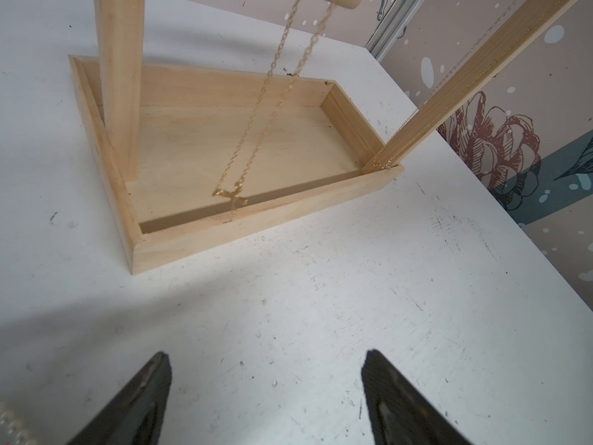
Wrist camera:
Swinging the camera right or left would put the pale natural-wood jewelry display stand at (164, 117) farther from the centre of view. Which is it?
right
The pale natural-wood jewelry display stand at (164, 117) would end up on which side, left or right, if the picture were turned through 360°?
left
